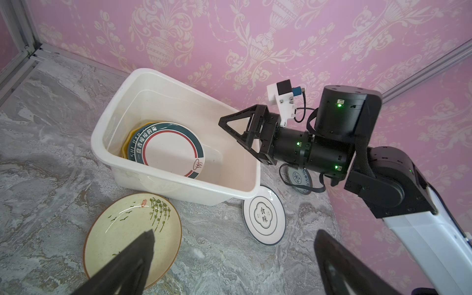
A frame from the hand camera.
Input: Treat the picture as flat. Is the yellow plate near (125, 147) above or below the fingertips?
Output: above
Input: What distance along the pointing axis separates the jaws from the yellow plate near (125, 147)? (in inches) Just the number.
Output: 11.8
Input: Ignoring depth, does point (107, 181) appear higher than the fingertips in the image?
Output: yes
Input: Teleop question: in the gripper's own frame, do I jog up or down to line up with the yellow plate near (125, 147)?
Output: down
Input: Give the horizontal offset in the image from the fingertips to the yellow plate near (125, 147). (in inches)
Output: left by 10.2
